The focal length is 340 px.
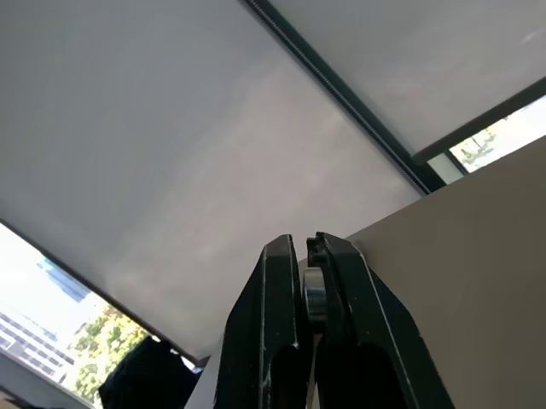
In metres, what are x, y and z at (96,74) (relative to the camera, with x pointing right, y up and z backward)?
(-0.417, 0.315, -0.799)

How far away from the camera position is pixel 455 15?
53.6 cm

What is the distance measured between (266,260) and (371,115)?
0.699 m

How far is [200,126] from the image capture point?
2.729ft

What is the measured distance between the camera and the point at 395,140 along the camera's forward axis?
715 mm

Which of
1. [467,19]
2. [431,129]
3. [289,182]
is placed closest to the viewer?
[467,19]

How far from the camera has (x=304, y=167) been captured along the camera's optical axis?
0.843m

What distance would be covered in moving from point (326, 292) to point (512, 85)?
2.217 feet

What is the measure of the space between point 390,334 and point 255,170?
32.54 inches

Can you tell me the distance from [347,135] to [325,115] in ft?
0.227

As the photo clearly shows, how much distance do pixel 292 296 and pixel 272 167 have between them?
80.3cm

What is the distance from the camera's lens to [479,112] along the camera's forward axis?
0.616 metres

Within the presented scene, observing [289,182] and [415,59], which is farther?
[289,182]

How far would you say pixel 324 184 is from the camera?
852 mm

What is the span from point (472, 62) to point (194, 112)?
1.909 ft

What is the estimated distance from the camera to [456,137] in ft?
2.152

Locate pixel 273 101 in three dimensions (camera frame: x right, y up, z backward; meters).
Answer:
(0.008, 0.236, -0.765)

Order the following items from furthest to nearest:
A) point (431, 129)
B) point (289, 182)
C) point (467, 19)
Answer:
point (289, 182) → point (431, 129) → point (467, 19)

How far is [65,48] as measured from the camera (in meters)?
0.782

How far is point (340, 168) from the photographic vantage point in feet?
2.673

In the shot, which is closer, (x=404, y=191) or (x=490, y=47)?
(x=490, y=47)

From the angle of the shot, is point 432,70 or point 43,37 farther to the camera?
point 43,37

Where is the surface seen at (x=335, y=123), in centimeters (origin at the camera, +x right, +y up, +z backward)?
(14.8, 18.4, -75.9)
